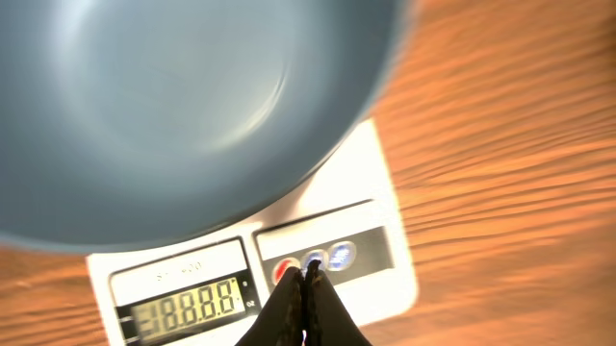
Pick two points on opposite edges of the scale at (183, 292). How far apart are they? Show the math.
Actual size ~ 15.1 cm
Edge pixels: (98, 304), (397, 212)
Size in the image = sqrt((397 - 98)**2 + (304 - 212)**2) = 313 px
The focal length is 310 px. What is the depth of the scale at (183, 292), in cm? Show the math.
Distance = focal length * actual size / size in the image = 310 * 15.1 / 313 = 15.0 cm
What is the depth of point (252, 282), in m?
0.153
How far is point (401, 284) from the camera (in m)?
0.159
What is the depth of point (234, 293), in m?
0.152
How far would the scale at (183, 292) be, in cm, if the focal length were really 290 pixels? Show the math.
Distance = focal length * actual size / size in the image = 290 * 15.1 / 313 = 14.0 cm
